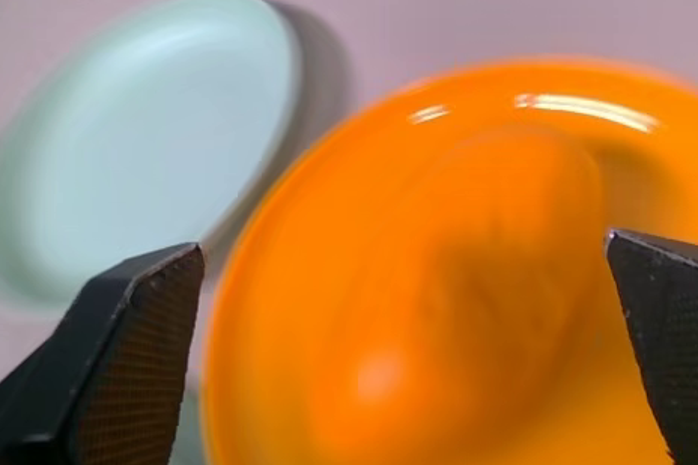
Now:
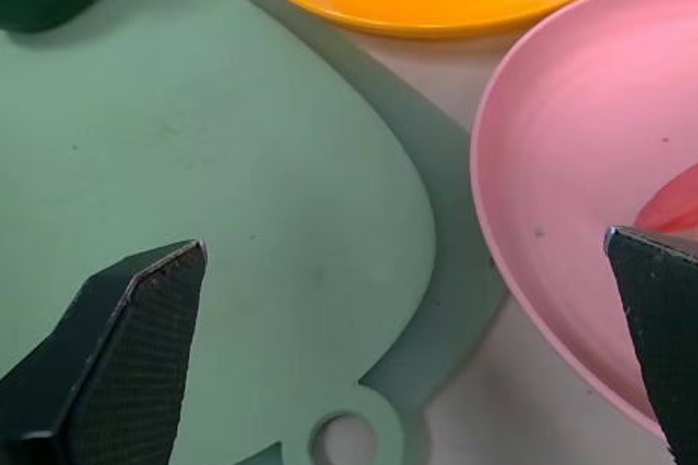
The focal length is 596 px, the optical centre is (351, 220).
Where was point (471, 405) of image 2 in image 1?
out of view
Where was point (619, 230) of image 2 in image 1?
on the gripper
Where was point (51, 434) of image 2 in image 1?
on the gripper
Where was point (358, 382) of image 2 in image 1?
out of view
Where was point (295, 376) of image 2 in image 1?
out of view
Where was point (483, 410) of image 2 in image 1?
out of view
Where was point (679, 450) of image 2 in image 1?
on the gripper
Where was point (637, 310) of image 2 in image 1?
on the gripper
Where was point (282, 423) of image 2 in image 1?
out of view
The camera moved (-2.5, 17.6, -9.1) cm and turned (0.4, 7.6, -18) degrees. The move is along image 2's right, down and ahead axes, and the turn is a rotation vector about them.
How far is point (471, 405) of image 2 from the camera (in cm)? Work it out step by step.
Match in image 1: out of view, so can't triangulate
Depth ≈ 17.4 cm
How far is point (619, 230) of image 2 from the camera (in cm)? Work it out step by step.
Match in image 1: it moves with the camera, so can't triangulate
Depth ≈ 9.9 cm
